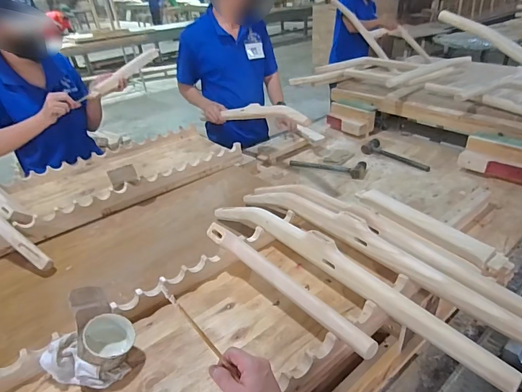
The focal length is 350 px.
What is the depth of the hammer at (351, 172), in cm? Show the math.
Edge pixels: (290, 167), (366, 168)
Physical span parallel to the image plane ≈ 32.9 cm
Apparent span = √((366 − 290)² + (168 − 167)²) = 76 px
Distance from the camera = focal length × physical span / apparent span = 350 × 32.9 / 76 = 151.5 cm
